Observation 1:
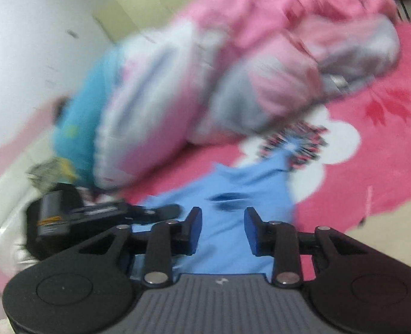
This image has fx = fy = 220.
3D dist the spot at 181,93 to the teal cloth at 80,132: 44.4 cm
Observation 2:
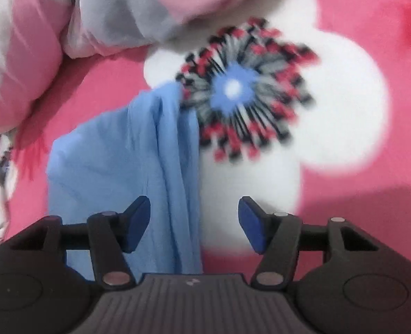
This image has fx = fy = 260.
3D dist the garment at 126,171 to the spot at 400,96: 23.6 cm
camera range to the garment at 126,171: 23.6 cm
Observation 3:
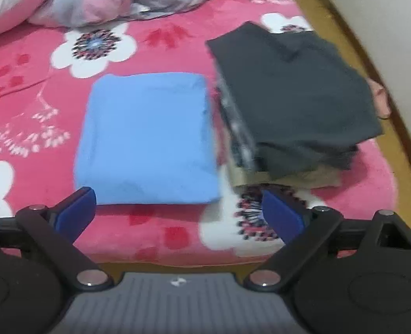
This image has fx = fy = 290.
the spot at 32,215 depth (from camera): 8.2 cm
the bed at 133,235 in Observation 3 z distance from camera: 50.7 cm
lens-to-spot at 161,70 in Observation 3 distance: 68.5 cm
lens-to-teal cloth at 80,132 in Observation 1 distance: 67.6 cm
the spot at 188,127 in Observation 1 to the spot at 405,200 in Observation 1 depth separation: 31.5 cm
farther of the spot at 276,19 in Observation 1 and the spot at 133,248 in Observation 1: the spot at 276,19 in Observation 1
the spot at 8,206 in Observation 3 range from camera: 49.4 cm
